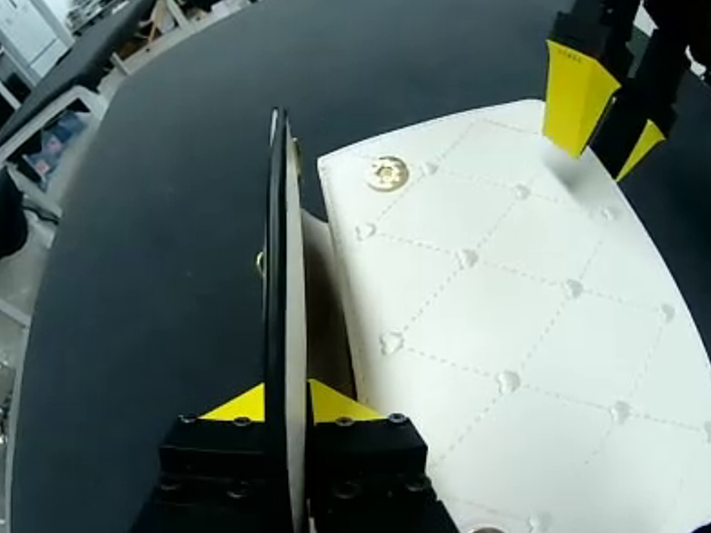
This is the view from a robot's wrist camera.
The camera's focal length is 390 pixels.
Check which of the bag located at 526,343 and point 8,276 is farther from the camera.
My answer is point 8,276.

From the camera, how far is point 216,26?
Estimated at 56.2 cm.

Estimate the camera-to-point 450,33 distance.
Looks like 32.6 cm.

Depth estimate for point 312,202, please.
I'd say 25.8 cm.

